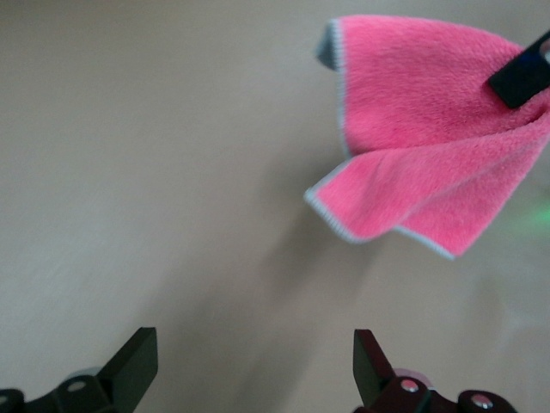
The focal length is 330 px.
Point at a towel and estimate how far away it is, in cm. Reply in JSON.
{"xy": [438, 151], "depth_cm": 18.7}
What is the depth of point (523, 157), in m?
0.181
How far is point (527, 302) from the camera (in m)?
0.583
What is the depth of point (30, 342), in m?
0.289
